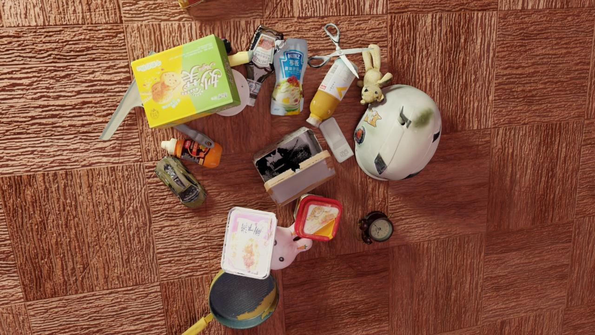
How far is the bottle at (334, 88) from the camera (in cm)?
111.2
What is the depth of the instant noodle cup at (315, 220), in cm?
114.6
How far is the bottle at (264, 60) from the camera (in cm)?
107.0
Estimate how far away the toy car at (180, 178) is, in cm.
109.3
